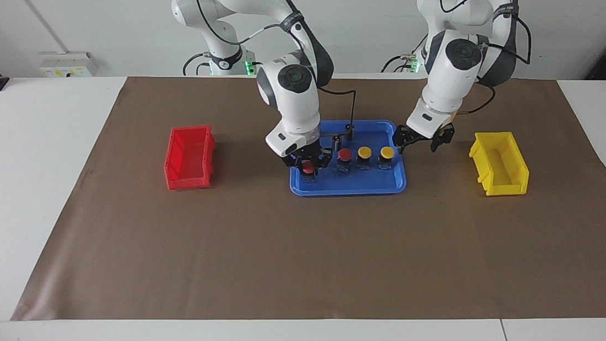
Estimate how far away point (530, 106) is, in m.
1.18
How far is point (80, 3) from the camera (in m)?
1.63
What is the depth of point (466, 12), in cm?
111.7
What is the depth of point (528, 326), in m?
0.78
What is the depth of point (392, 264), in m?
0.86
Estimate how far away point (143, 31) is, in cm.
177.0
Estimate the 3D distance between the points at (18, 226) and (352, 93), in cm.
103.8
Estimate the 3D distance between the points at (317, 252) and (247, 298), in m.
0.20
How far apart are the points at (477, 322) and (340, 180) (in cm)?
48.5
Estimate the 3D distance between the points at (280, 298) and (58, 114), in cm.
96.1
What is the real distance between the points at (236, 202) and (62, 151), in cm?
58.0
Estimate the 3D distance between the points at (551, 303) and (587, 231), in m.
0.25
